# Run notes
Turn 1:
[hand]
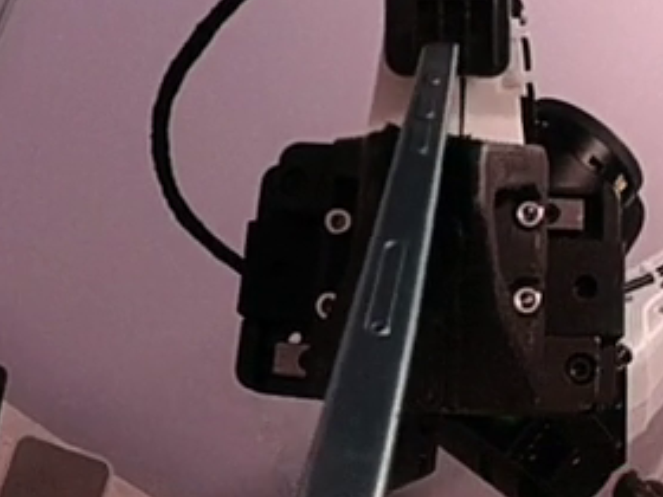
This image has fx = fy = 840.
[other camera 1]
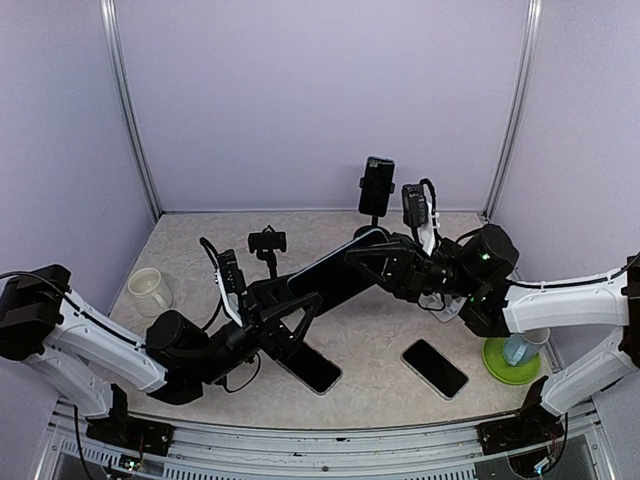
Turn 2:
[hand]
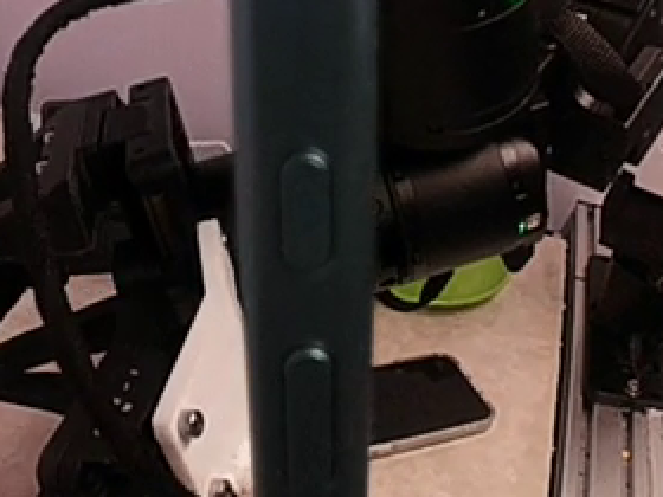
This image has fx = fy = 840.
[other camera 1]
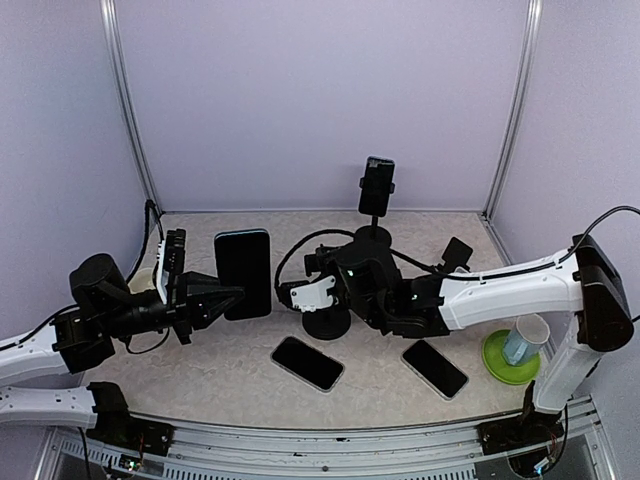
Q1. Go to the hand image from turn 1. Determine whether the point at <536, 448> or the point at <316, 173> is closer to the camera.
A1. point at <316, 173>

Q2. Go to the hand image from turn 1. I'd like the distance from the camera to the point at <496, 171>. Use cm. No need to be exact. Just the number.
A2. 19

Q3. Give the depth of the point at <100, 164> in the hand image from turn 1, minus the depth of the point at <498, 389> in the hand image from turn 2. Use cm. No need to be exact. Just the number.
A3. 24

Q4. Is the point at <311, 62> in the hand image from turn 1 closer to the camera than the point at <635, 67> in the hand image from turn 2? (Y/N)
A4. N

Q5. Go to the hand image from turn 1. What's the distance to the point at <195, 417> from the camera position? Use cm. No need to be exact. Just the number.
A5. 79

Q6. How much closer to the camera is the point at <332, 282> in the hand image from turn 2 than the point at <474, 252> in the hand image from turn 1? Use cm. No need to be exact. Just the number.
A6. 14

